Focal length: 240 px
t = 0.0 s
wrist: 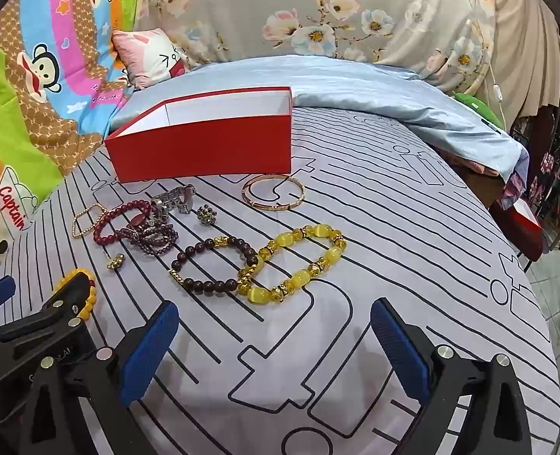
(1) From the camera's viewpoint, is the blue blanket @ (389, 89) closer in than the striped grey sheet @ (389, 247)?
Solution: nope
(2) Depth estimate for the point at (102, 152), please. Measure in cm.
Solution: Roughly 37.0 centimetres.
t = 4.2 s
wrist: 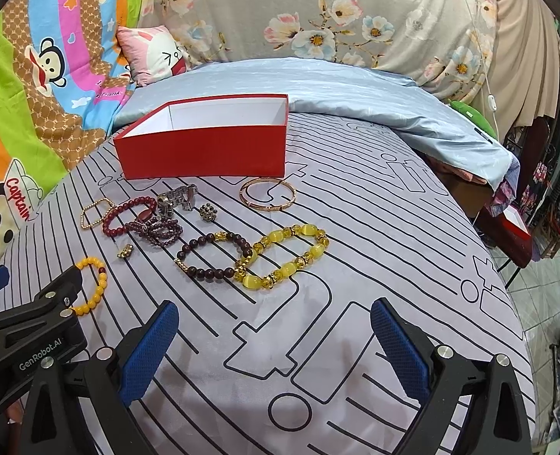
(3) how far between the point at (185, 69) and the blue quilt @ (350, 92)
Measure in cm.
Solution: I get 91.4 centimetres.
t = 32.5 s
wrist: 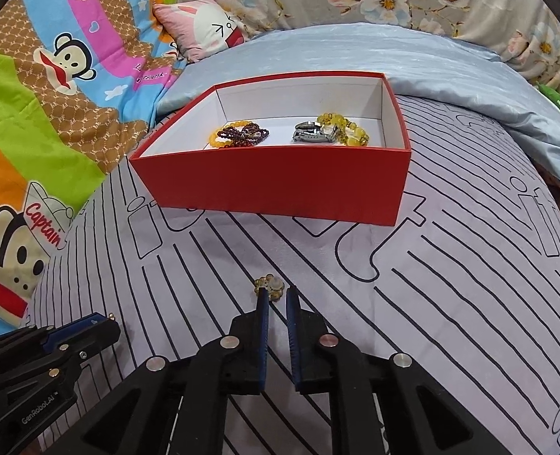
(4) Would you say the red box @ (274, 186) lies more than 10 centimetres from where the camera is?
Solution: yep
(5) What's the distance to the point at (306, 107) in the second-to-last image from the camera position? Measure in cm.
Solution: The depth is 47.5 centimetres.
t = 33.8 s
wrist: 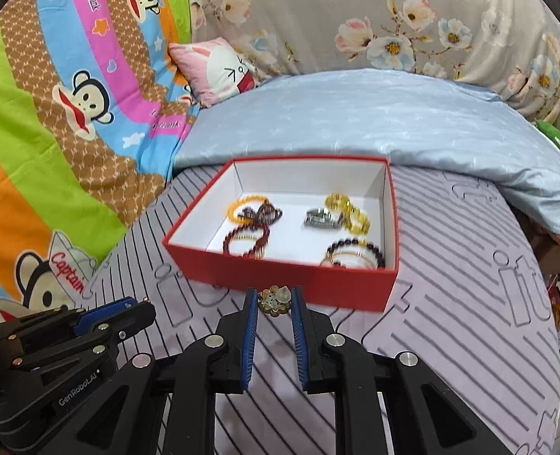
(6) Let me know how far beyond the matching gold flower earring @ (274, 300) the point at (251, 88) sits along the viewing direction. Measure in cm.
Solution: 90.1 centimetres.
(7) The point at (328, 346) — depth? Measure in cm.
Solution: 7.3 centimetres.
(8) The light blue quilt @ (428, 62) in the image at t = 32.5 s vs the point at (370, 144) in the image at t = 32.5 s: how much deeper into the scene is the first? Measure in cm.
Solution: By about 13.8 centimetres.
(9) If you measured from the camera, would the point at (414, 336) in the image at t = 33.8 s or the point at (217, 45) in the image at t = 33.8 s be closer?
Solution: The point at (414, 336) in the image at t = 33.8 s sits closer.
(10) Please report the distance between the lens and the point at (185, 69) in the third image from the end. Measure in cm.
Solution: It's 98.5 centimetres away.
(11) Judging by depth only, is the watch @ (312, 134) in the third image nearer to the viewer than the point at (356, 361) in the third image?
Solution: nope
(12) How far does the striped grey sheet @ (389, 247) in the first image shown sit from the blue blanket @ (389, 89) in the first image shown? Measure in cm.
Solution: It comes to 64.8 centimetres.
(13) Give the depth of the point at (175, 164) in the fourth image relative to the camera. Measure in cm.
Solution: The point at (175, 164) in the fourth image sits about 51.0 centimetres away.
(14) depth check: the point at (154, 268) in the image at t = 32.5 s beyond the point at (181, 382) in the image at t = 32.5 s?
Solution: yep
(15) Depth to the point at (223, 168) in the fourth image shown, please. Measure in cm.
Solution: That's 33.9 centimetres.
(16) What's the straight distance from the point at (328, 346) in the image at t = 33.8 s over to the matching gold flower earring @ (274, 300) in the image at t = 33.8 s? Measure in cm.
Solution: Roughly 5.5 centimetres in a straight line.
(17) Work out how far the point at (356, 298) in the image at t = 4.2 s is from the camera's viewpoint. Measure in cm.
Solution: Roughly 17.0 centimetres.
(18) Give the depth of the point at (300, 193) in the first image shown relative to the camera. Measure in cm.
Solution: It's 23.2 centimetres away.
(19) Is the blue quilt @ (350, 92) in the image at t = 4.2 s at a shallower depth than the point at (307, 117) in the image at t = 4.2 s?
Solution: nope
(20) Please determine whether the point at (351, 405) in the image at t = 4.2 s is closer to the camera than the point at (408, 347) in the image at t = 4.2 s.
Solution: nope
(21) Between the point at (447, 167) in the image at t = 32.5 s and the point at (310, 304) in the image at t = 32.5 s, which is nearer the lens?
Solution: That would be the point at (310, 304) in the image at t = 32.5 s.
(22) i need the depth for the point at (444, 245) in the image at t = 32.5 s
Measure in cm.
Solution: 14.6 centimetres, roughly.
